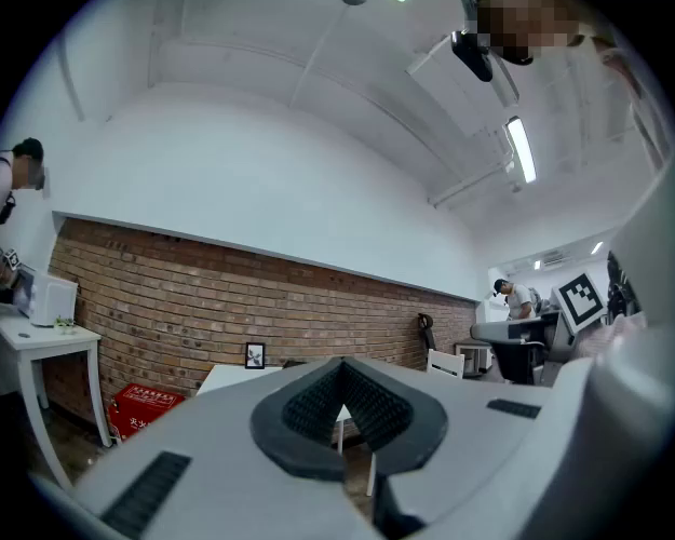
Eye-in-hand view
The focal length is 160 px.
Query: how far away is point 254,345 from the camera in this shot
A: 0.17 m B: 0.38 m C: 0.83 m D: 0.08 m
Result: C
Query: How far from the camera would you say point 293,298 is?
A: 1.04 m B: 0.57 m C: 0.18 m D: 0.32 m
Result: A
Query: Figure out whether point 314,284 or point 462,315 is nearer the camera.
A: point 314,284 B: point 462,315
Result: A
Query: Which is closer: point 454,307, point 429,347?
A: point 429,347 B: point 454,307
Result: A
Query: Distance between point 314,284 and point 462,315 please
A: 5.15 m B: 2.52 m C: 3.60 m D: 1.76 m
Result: B
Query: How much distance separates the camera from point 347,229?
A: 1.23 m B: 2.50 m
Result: A
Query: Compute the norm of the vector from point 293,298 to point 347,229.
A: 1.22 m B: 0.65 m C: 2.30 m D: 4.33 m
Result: B
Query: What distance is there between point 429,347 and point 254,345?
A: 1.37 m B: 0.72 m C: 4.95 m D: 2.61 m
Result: A
